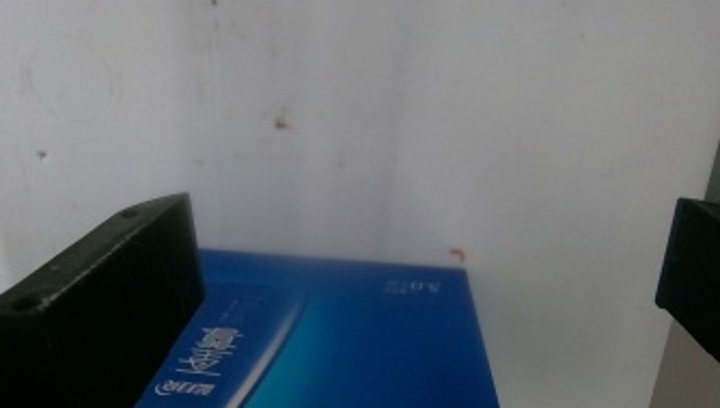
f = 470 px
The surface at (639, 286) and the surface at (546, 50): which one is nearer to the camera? the surface at (546, 50)
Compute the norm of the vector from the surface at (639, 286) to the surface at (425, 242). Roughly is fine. 14 cm
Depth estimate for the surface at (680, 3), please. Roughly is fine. 24 cm
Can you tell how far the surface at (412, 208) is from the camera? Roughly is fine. 29 cm
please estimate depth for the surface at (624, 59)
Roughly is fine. 25 cm
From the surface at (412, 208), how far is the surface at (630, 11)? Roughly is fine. 16 cm
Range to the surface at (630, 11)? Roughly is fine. 24 cm
